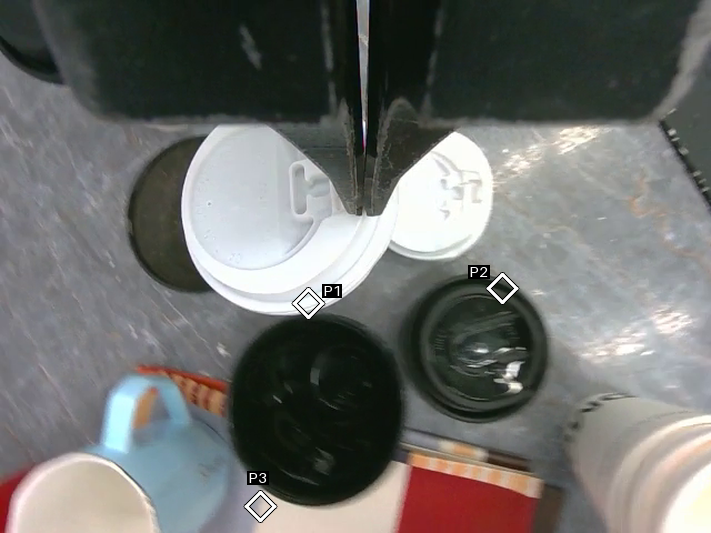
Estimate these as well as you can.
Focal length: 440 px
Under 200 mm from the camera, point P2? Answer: nope
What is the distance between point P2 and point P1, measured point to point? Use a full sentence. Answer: The estimated distance from point P1 to point P2 is 147 mm.
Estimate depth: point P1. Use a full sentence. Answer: Relative to the camera, point P1 sits at a depth of 157 mm.
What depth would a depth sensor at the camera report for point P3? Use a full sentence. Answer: In this image, the depth of point P3 is roughly 312 mm.
